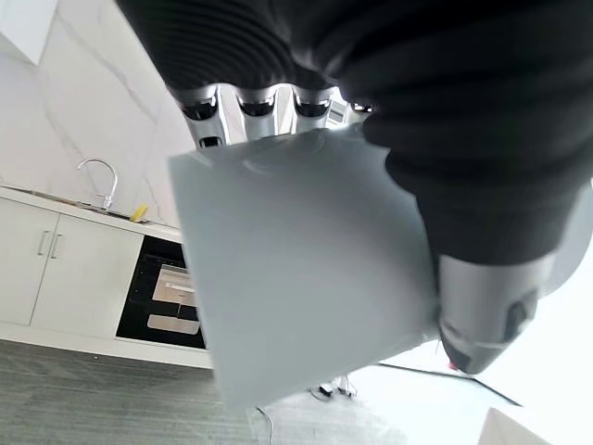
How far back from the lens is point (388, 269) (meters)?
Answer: ~0.082 m
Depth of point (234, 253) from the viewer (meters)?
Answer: ~0.080 m
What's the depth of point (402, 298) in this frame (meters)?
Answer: ~0.081 m
